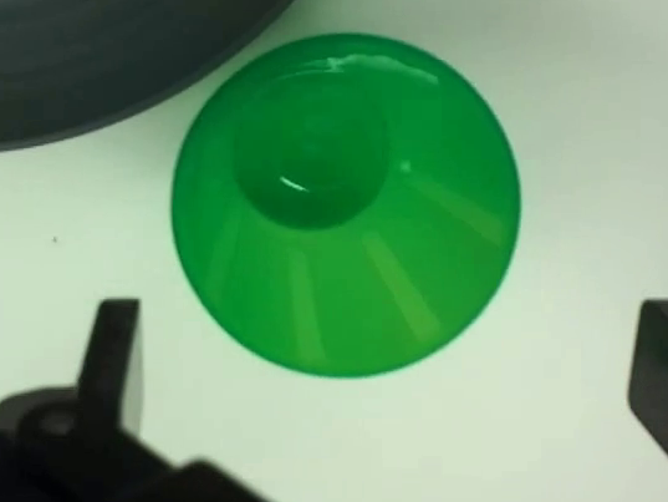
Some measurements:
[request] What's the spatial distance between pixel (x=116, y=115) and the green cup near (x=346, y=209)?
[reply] approx. 7.6 cm
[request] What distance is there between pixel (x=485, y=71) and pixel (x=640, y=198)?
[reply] approx. 6.2 cm
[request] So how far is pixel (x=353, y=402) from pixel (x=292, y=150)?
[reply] approx. 8.7 cm
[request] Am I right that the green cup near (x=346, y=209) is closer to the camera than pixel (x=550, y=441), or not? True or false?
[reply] true
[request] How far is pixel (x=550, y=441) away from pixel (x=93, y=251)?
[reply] approx. 16.0 cm
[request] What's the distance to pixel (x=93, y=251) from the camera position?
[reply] approx. 27.6 cm
